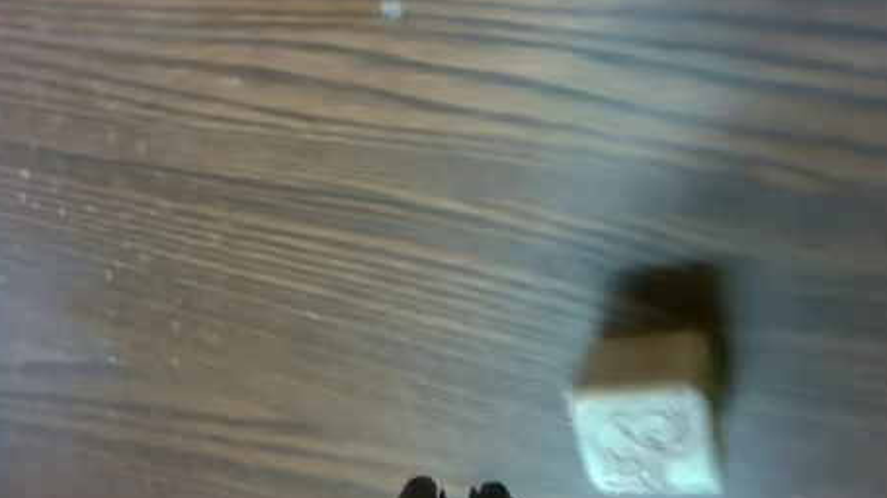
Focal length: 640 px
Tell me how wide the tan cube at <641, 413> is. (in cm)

3.2

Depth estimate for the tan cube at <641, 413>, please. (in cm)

14.5

